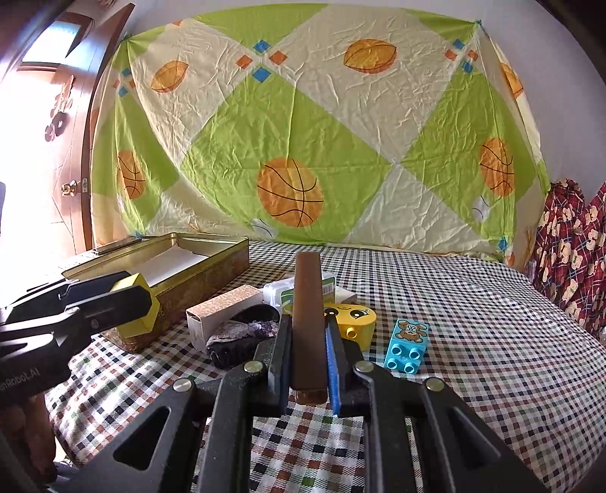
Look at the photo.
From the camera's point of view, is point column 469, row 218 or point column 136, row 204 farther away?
point column 136, row 204
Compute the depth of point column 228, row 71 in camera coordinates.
~42.7 cm
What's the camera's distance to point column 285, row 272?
~39.5 cm
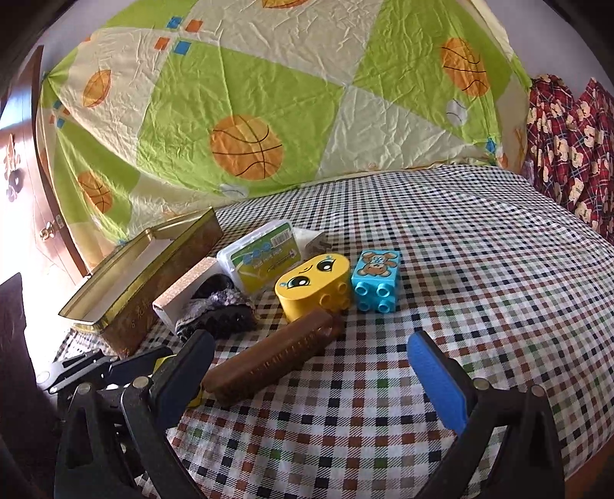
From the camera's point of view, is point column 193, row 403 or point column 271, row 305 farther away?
point column 271, row 305
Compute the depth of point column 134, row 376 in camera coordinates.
~12.0 cm
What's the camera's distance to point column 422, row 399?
~10.5 cm
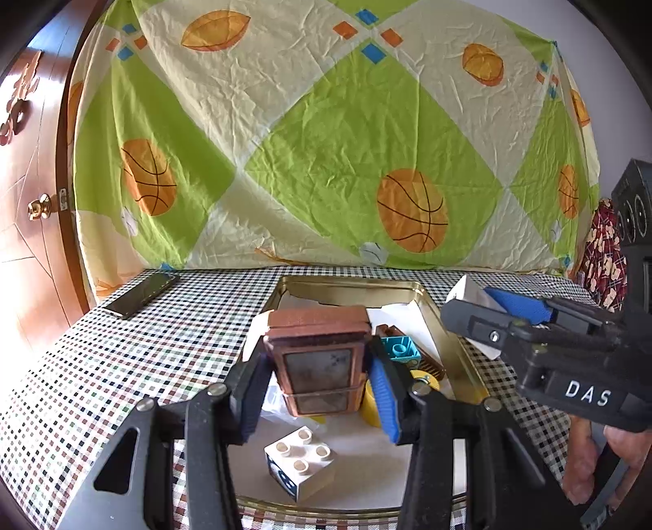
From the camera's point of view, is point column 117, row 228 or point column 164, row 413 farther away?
point column 117, row 228
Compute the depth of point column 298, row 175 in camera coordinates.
~40.0 cm
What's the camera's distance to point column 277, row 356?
~9.4 cm
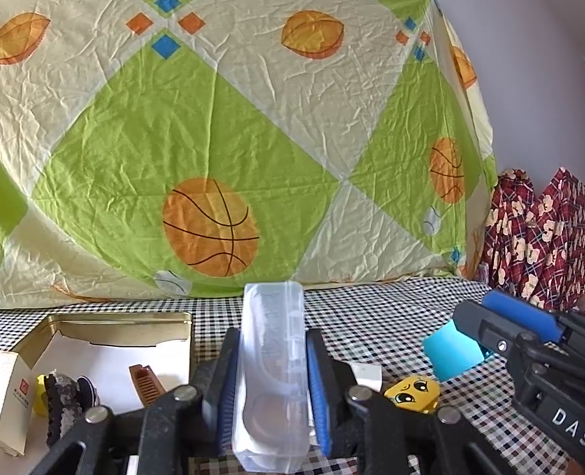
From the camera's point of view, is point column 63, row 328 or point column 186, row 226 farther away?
point column 186, row 226
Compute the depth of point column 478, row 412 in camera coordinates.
~20.9 cm
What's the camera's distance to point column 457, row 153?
~63.4 cm
